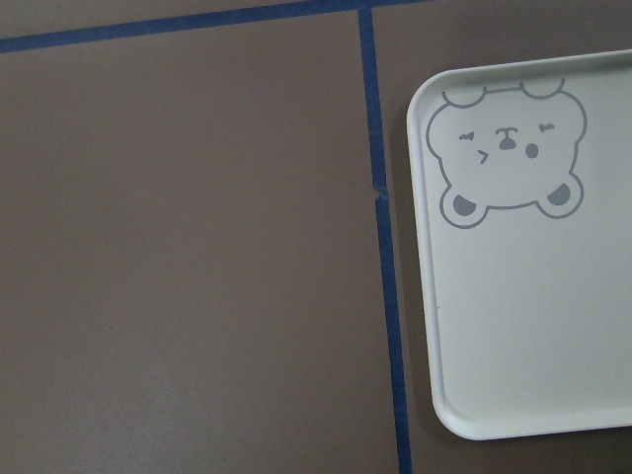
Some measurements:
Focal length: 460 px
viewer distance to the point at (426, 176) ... 33.0 cm
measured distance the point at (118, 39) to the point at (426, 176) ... 24.3 cm
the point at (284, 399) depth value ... 35.0 cm
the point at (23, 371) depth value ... 35.6 cm
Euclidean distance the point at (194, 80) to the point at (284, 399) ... 24.6 cm
